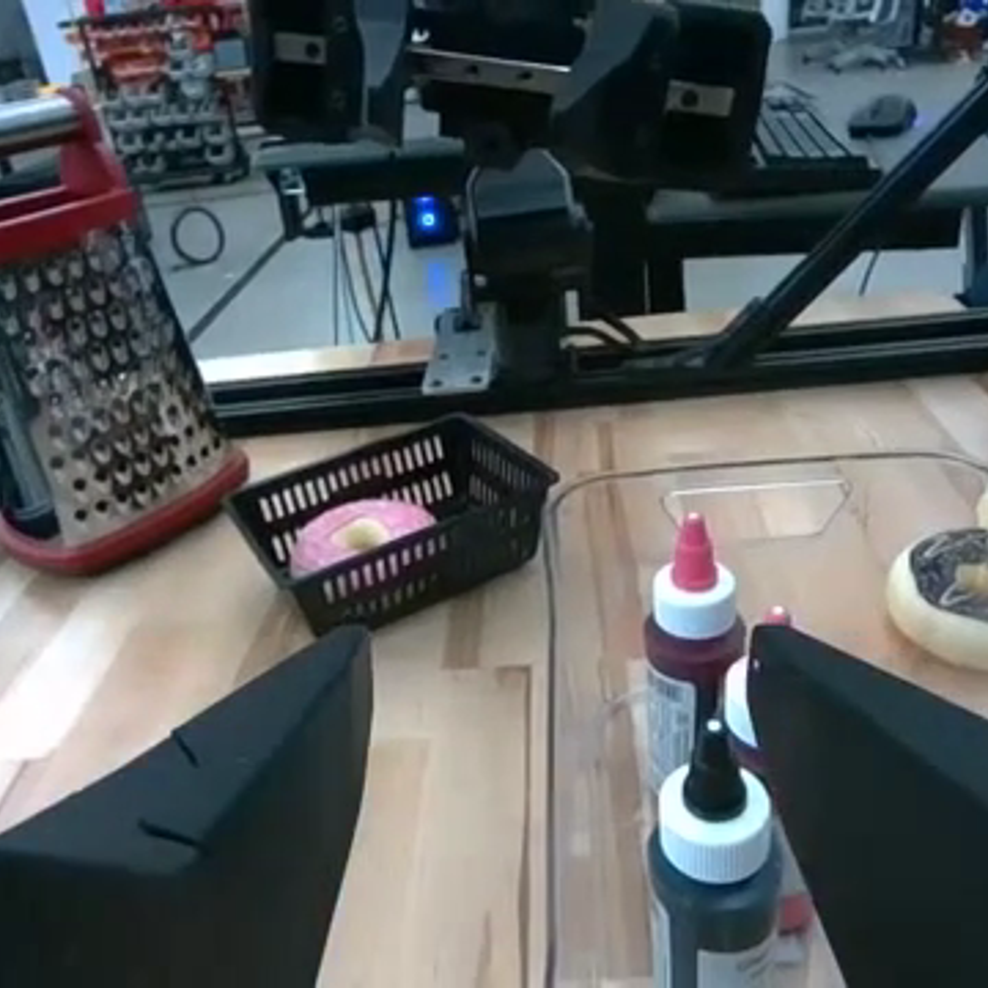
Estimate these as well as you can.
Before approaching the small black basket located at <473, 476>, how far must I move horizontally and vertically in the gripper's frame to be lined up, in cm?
left by 2 centimeters, then down by 11 centimeters

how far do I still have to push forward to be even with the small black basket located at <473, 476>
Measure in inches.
roughly 16 inches

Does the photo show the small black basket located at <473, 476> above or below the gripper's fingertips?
above

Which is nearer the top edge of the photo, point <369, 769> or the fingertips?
the fingertips

